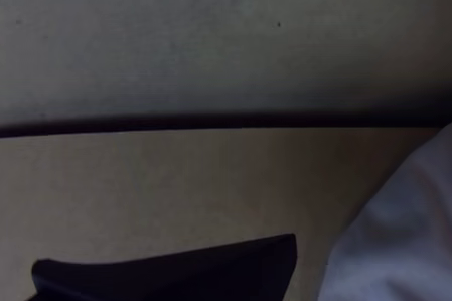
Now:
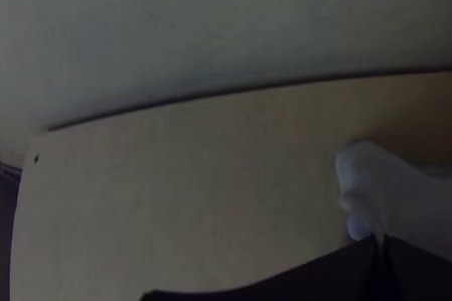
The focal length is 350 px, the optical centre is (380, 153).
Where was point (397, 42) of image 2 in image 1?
[347, 72]
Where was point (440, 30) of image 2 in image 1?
[416, 61]
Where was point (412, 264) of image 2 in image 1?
on the gripper
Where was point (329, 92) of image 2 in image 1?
[238, 141]
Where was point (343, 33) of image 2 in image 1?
[265, 53]
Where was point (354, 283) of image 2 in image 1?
on the gripper
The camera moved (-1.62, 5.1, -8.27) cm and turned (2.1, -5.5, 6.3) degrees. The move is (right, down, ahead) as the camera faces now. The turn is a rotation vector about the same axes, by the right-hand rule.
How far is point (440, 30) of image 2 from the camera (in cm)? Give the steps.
In image 1: (416, 61)
Lens distortion: too large to triangulate
Depth by eye ≈ 24.9 cm
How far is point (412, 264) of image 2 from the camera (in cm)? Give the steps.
In image 1: it moves with the camera, so can't triangulate
Depth by eye ≈ 7.2 cm
